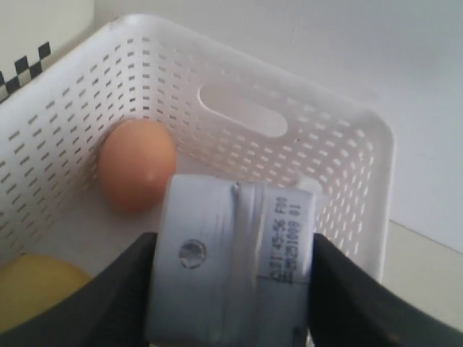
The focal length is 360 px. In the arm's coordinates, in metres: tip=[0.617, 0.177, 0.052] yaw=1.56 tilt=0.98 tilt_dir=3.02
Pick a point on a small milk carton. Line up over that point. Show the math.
Small milk carton: at (218, 290)
Spot straight below the gripper: (234, 259)
Offset right in the picture ≈ -0.009 m
Offset up in the picture ≈ -0.016 m
Picture right, in the arm's axes = (cos(yaw), sin(yaw)) = (cos(1.56), sin(1.56)) = (0.011, 1.000)
Picture up, in the arm's axes = (-sin(yaw), cos(yaw)) = (-1.000, 0.011)
Move = offset right × picture right + offset up × picture up = -0.009 × (0.011, 1.000) + (-0.016) × (-1.000, 0.011) = (0.016, -0.009) m
Goal = tip + move = (0.617, 0.177) + (0.016, -0.009) = (0.633, 0.168) m
Length of the move = √(0.016² + (-0.009)²) = 0.018 m
Lined up already (within 0.02 m)? 0.018 < 0.02, so yes
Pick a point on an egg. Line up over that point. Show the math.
Egg: at (136, 165)
Spot straight below the gripper: (234, 259)
Offset right in the picture ≈ -0.043 m
Offset up in the picture ≈ 0.066 m
Picture right, in the arm's axes = (cos(yaw), sin(yaw)) = (cos(1.56), sin(1.56)) = (0.011, 1.000)
Picture up, in the arm's axes = (-sin(yaw), cos(yaw)) = (-1.000, 0.011)
Move = offset right × picture right + offset up × picture up = -0.043 × (0.011, 1.000) + 0.066 × (-1.000, 0.011) = (-0.066, -0.042) m
Goal = tip + move = (0.617, 0.177) + (-0.066, -0.042) = (0.551, 0.135) m
Length of the move = √((-0.066)² + (-0.042)²) = 0.078 m
Lined up already (within 0.02 m)? 0.078 ≥ 0.02, so no
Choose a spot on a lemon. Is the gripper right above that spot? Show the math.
Lemon: at (36, 290)
Spot straight below the gripper: (234, 259)
Offset right in the picture ≈ -0.066 m
Offset up in the picture ≈ -0.006 m
Picture right, in the arm's axes = (cos(yaw), sin(yaw)) = (cos(1.56), sin(1.56)) = (0.011, 1.000)
Picture up, in the arm's axes = (-sin(yaw), cos(yaw)) = (-1.000, 0.011)
Move = offset right × picture right + offset up × picture up = -0.066 × (0.011, 1.000) + (-0.006) × (-1.000, 0.011) = (0.005, -0.066) m
Goal = tip + move = (0.617, 0.177) + (0.005, -0.066) = (0.622, 0.111) m
Length of the move = √(0.005² + (-0.066)²) = 0.066 m
Lined up (within 0.02 m)? 0.066 ≥ 0.02, so no
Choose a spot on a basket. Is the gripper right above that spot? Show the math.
Basket: at (239, 72)
Spot straight below the gripper: (234, 259)
Offset right in the picture ≈ 0.004 m
Offset up in the picture ≈ 0.100 m
Picture right, in the arm's axes = (cos(yaw), sin(yaw)) = (cos(1.56), sin(1.56)) = (0.011, 1.000)
Picture up, in the arm's axes = (-sin(yaw), cos(yaw)) = (-1.000, 0.011)
Move = offset right × picture right + offset up × picture up = 0.004 × (0.011, 1.000) + 0.100 × (-1.000, 0.011) = (-0.100, 0.005) m
Goal = tip + move = (0.617, 0.177) + (-0.100, 0.005) = (0.517, 0.182) m
Length of the move = √((-0.100)² + 0.005²) = 0.100 m
Lined up (within 0.02 m)? 0.100 ≥ 0.02, so no
